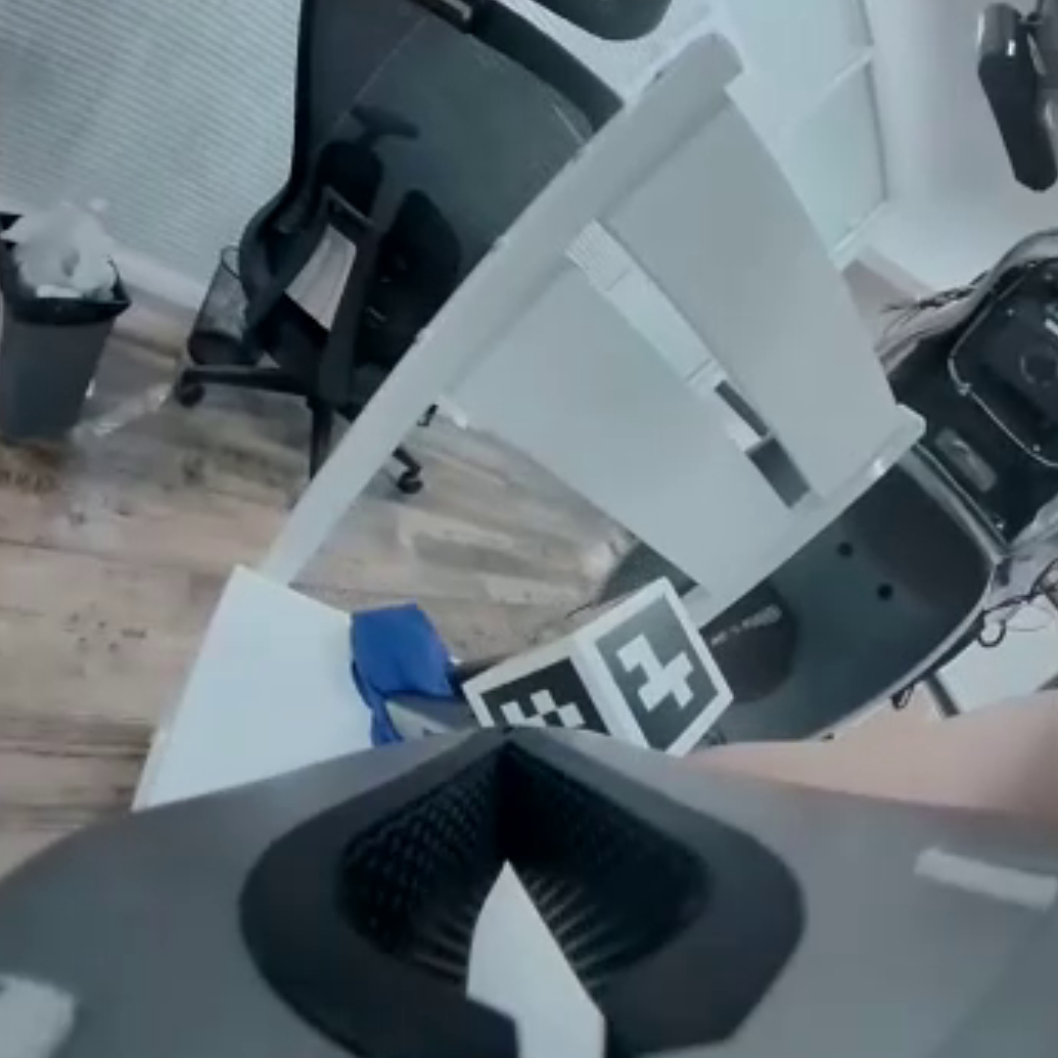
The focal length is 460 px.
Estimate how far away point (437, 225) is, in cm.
60.3
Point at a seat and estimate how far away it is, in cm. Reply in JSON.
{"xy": [243, 694], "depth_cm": 24.8}
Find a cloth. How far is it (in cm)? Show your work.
Location: (406, 657)
Endpoints: (354, 683), (448, 653)
Apparent size = sqrt((448 - 354)^2 + (683 - 653)^2) = 99 px
Physical size ≈ 6.7 cm
Distance = focal length * physical size / apparent size = 460 * 6.7 / 99 = 31.1 cm
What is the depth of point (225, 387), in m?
1.04
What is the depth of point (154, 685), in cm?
54.1
